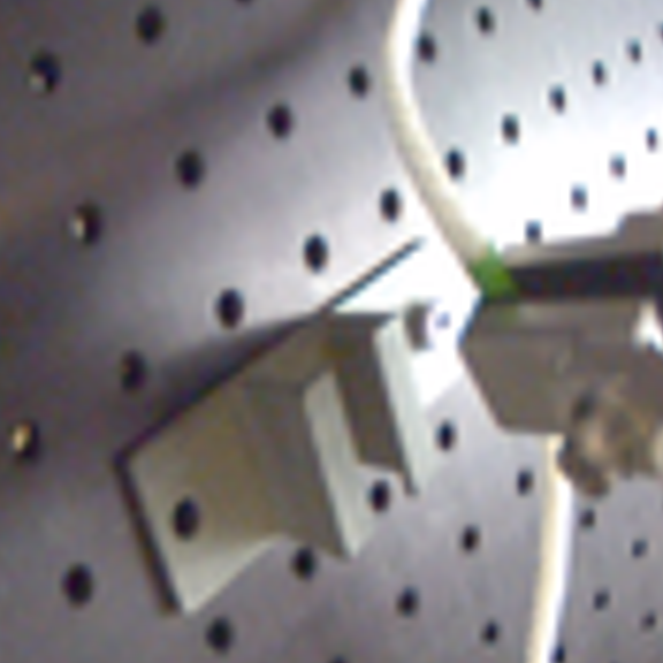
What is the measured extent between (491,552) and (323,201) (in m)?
0.092

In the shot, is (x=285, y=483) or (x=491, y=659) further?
(x=491, y=659)

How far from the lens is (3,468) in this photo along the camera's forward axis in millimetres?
146

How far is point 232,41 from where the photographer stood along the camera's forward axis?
173mm

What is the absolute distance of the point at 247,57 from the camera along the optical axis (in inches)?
6.91

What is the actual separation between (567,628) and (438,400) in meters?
0.084

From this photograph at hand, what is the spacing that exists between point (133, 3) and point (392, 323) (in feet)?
0.243

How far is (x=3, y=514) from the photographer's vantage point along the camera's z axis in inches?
5.73

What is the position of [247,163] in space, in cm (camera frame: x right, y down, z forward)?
(-1.9, -2.8, 17.6)

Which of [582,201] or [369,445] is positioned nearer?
[369,445]

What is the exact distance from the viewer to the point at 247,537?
17.3 cm

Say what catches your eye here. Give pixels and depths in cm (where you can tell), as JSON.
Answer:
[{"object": "fixture", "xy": [301, 445], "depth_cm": 15.8}, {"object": "cable", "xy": [407, 110]}]

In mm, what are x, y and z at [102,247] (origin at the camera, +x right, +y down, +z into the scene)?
(-46, -13, 157)

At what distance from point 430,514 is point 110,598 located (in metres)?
0.088

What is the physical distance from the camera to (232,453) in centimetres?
17.1

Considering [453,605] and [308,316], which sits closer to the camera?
[308,316]

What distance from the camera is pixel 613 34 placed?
10.10 inches

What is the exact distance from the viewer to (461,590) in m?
0.217
